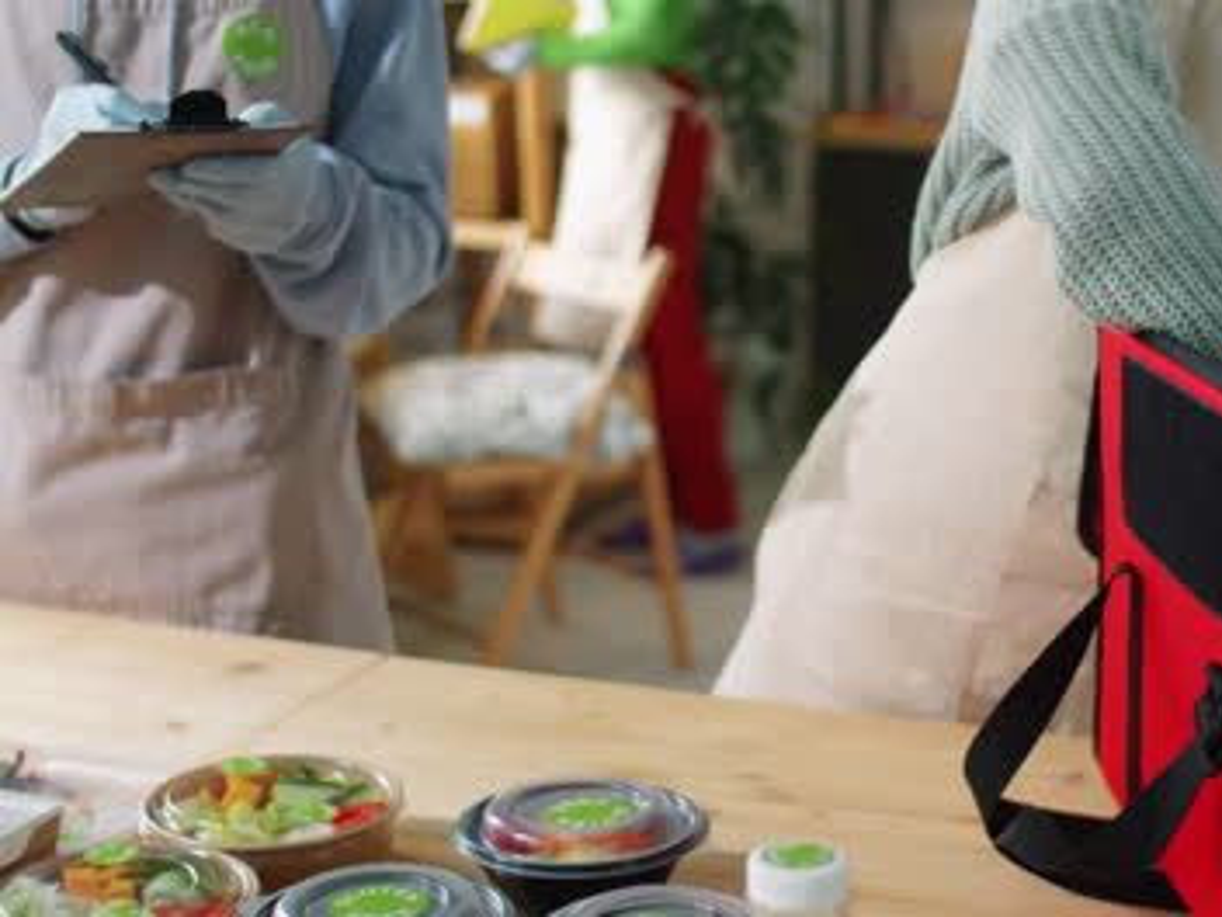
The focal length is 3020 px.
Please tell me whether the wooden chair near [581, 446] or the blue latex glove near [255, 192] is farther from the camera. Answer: The wooden chair
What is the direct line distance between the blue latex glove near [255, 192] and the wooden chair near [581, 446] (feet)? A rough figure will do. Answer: 6 ft
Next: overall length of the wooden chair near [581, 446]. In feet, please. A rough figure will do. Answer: 2 ft
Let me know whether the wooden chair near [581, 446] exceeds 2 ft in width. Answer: No
